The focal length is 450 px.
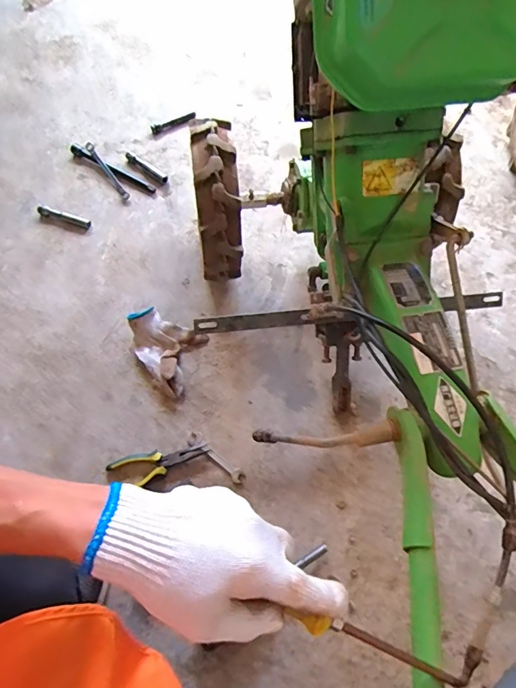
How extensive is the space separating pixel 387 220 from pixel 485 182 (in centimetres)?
77.4

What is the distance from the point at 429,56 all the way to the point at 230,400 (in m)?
0.681

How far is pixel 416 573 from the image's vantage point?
0.418m

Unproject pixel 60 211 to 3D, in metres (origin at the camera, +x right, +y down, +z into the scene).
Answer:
(-0.466, -0.312, 1.055)

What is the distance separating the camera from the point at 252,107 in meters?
1.250

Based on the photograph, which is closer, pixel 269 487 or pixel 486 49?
pixel 486 49

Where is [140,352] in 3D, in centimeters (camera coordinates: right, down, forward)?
(-24.1, 1.7, 91.8)

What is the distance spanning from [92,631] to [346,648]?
521 millimetres

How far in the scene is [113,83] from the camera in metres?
1.269

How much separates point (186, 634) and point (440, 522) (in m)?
0.661

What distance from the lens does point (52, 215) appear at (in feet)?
3.504

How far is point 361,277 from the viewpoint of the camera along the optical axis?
0.616 meters

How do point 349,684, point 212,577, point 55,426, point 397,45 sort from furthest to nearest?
1. point 55,426
2. point 349,684
3. point 397,45
4. point 212,577

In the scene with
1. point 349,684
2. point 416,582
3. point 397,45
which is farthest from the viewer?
point 349,684

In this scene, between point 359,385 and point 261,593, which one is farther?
point 359,385

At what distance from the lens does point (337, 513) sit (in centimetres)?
83.4

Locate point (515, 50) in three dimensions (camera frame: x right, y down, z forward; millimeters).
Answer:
(223, -254, 388)

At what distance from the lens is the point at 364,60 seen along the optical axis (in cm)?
38.9

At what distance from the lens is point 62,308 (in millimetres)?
985

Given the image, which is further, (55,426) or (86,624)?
(55,426)

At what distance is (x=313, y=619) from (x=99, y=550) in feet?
0.550

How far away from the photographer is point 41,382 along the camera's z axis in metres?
0.908

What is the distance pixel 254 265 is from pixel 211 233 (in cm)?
26.9
